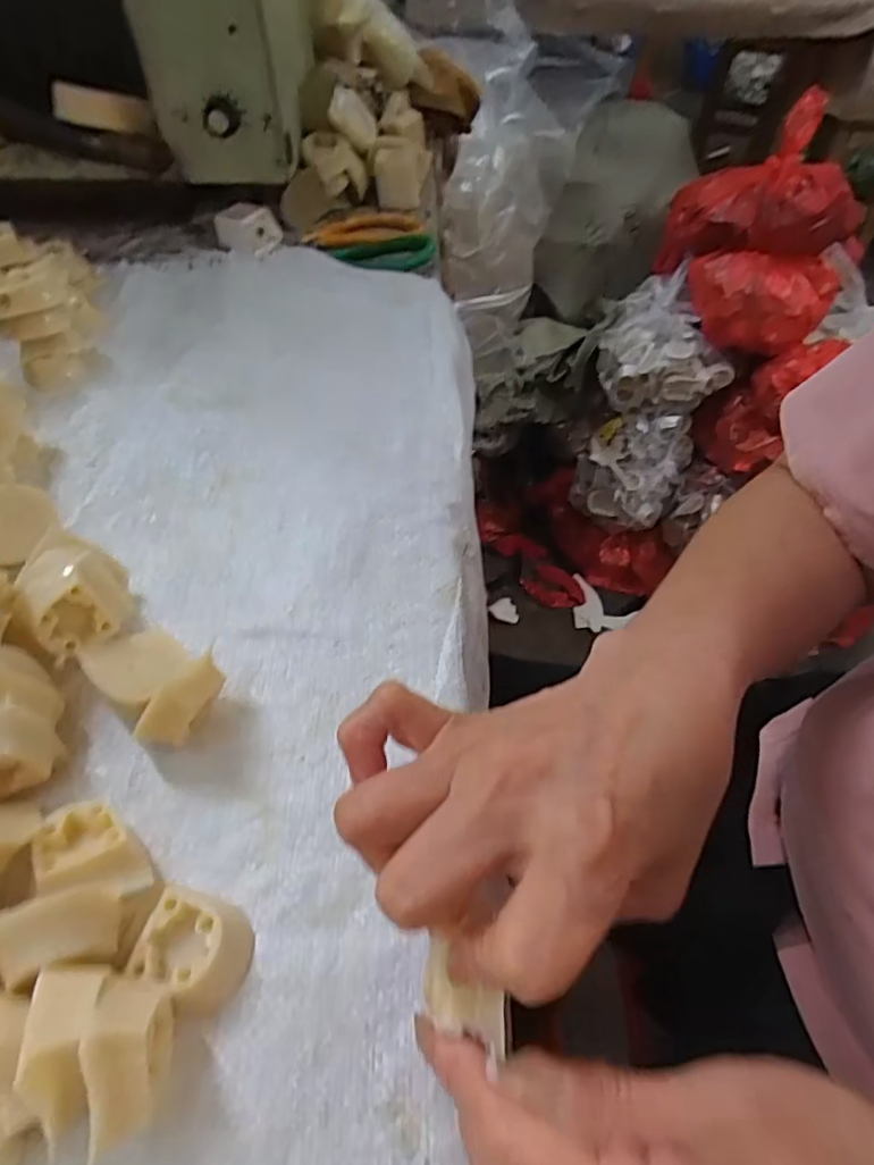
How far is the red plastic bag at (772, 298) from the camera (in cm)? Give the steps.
Endpoints: (688, 291), (839, 291)
Actual size ≈ 24.2 cm
Apparent size = 839 − 688 = 151 px
Focal length ≈ 670 px
Distance from the camera = focal length × actual size ÷ apparent size = 670 × 24.2 ÷ 151 = 107.4 cm
